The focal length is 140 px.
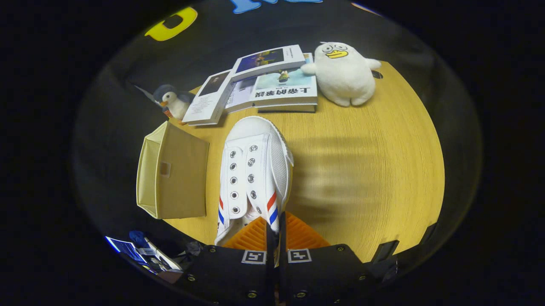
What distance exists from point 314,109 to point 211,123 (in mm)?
299

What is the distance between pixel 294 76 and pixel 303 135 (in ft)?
0.60

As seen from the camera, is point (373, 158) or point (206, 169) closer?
point (373, 158)

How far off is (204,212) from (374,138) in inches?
20.66

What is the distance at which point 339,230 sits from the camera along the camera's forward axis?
0.25 meters

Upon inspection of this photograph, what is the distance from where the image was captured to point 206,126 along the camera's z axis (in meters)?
0.44

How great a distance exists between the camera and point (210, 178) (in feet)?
1.25

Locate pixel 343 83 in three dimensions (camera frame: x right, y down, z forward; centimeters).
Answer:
(14.0, -18.2, 23.1)

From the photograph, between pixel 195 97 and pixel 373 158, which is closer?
pixel 373 158

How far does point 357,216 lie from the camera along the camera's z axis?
0.24 m

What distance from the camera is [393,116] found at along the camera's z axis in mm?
267

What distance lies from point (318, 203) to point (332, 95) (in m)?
0.29

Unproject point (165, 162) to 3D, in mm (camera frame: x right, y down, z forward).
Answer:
(-268, 12, 255)

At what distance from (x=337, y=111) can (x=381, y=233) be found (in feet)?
1.21

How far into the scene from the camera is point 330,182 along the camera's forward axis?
283 mm

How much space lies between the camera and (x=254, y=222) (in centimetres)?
11.3

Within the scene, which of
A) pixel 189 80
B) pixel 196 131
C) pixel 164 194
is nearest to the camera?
pixel 164 194

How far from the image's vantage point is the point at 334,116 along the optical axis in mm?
317

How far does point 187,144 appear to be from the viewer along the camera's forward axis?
33.2cm

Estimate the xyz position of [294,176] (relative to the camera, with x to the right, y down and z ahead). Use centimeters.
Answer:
(3.7, 4.6, 31.0)

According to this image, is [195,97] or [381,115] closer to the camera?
[381,115]

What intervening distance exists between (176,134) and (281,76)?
32.7cm

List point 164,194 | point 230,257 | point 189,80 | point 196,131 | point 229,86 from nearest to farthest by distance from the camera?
1. point 230,257
2. point 164,194
3. point 229,86
4. point 196,131
5. point 189,80
